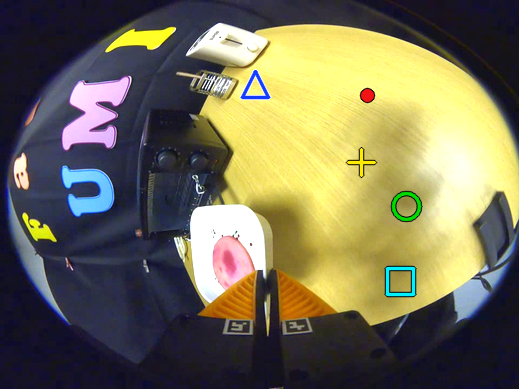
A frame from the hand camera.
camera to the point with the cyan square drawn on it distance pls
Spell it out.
thirteen centimetres

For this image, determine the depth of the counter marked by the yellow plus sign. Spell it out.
seventeen centimetres

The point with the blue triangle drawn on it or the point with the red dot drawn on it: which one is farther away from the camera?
the point with the blue triangle drawn on it

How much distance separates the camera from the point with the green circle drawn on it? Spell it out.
thirteen centimetres

